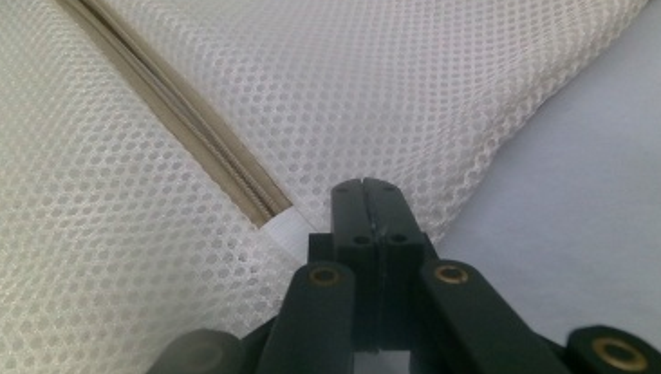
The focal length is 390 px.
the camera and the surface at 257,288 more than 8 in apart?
No.
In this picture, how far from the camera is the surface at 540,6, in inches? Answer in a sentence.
From where the picture was taken, the surface at 540,6 is about 6.2 in away.
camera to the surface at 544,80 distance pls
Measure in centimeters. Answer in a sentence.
From where the picture was taken, the surface at 544,80 is about 11.5 cm away.
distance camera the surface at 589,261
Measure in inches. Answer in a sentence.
From the viewpoint of this photo, the surface at 589,261 is 4.7 in away.
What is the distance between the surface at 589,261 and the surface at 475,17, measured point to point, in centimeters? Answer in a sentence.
The surface at 589,261 and the surface at 475,17 are 9.9 cm apart.
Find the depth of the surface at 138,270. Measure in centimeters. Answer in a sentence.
Along the camera's viewing axis, the surface at 138,270 is 9.0 cm out.
